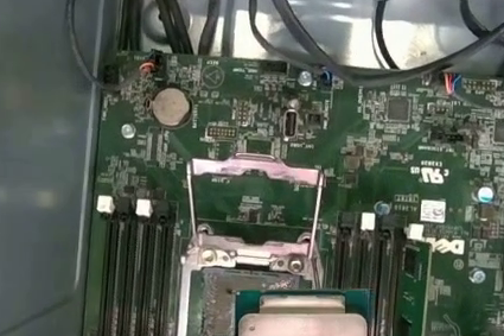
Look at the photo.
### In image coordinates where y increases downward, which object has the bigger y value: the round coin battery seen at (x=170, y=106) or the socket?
the socket

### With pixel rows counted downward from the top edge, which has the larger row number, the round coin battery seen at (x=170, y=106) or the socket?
the socket

